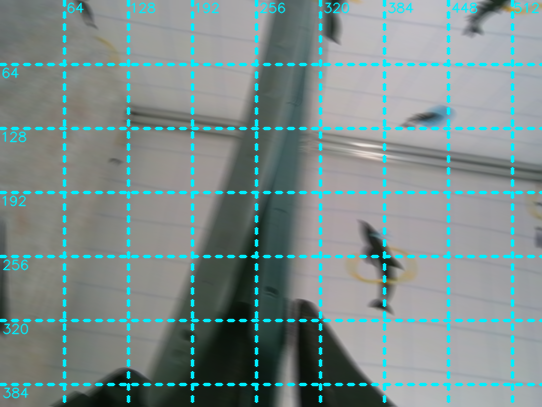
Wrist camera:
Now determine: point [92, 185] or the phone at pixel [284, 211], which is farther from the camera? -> Point [92, 185]
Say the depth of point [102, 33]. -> 53.8cm
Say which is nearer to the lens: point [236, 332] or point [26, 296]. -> Point [236, 332]
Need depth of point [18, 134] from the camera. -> 38.0cm
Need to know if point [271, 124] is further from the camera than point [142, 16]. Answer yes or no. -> No
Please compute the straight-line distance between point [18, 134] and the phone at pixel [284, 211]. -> 42.6cm
